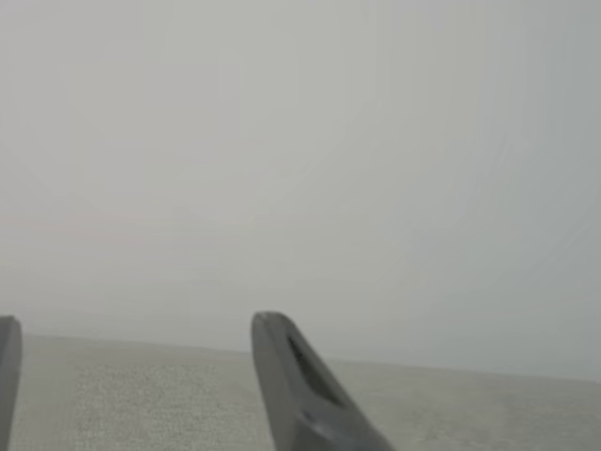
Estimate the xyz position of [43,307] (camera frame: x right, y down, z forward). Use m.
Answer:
(-0.273, 0.089, 0.581)

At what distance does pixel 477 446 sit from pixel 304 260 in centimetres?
31.5

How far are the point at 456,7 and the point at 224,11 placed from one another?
0.751 ft

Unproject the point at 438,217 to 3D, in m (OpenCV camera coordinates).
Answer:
(0.149, -0.008, 0.706)

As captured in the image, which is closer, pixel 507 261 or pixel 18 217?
pixel 18 217

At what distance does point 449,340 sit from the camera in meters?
0.774

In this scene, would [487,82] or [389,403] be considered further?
[487,82]

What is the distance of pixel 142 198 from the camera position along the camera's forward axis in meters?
0.581

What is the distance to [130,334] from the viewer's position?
0.627 meters

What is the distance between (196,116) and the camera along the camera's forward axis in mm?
572

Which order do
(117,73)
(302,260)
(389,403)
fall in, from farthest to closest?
(302,260), (117,73), (389,403)

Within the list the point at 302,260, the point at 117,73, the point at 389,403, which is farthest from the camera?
the point at 302,260

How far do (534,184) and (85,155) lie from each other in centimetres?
49.9

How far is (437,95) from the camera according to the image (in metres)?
0.652

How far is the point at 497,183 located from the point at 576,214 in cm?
11.7

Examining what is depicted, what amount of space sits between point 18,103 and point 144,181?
0.480ft

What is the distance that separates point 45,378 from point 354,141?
15.84 inches

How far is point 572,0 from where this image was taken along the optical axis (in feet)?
2.165

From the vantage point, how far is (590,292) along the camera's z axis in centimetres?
81.7

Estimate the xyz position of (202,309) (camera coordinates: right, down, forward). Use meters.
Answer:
(-0.108, 0.096, 0.648)

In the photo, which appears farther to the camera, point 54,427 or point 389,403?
point 389,403

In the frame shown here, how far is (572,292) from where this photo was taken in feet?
2.647

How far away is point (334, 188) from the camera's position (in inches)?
25.62
